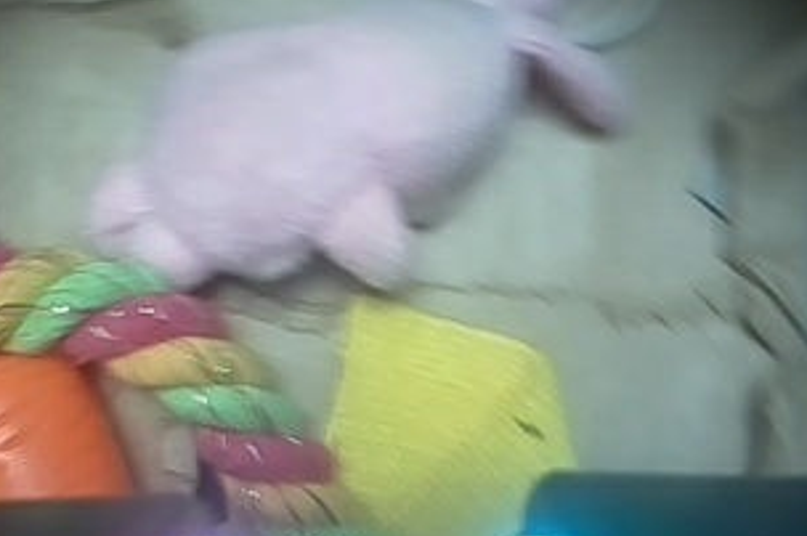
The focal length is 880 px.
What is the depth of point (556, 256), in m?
0.168
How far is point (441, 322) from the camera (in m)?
0.166
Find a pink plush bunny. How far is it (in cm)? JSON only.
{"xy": [309, 139], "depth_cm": 13.9}
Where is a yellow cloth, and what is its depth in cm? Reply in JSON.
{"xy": [447, 433], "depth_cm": 16.1}
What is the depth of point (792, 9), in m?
0.166
